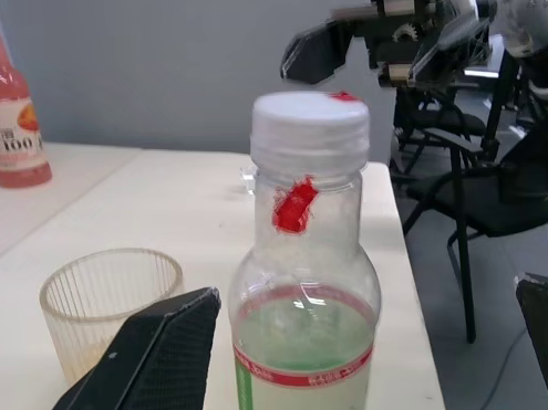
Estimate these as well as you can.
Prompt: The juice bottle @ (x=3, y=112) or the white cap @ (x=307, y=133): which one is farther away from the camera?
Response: the juice bottle

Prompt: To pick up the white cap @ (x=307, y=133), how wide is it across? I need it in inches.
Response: 1.5 in

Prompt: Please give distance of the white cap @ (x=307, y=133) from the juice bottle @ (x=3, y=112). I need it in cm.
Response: 53.8 cm

